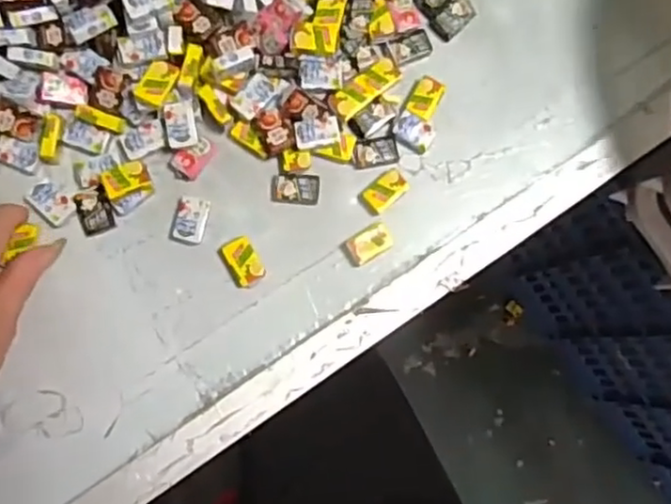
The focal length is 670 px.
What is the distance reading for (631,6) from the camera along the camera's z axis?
452 mm

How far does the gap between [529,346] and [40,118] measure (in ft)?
2.92

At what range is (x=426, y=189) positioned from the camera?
417 mm

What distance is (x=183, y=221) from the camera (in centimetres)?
39.5

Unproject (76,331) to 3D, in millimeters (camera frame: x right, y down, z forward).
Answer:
(-151, 46, 392)

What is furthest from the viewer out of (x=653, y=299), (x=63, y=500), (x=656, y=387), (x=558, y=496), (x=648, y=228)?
(x=558, y=496)

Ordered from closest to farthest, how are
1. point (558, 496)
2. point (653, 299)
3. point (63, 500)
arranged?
point (63, 500) → point (653, 299) → point (558, 496)

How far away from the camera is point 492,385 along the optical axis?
43.03 inches

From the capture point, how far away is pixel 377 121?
415 mm

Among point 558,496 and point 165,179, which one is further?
point 558,496

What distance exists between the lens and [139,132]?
15.83 inches

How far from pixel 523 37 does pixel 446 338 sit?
722 millimetres

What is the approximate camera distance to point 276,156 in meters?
0.41

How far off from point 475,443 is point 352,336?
2.408 ft

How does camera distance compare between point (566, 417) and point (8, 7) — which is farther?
point (566, 417)

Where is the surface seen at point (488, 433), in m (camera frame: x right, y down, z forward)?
(0.244, 0.291, 1.076)

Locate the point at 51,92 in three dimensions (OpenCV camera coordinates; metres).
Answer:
(-0.167, -0.094, 0.396)

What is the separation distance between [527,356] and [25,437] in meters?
0.87

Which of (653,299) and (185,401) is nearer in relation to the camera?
(185,401)

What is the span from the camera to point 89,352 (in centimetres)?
39.1

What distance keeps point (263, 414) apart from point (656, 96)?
32.0cm

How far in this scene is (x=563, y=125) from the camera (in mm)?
428

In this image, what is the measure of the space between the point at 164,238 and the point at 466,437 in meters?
0.77
